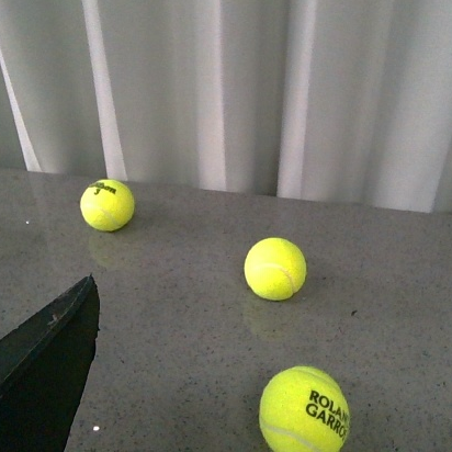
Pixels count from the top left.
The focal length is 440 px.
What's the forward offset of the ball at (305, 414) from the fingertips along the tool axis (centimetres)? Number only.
11.6
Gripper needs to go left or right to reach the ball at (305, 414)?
right
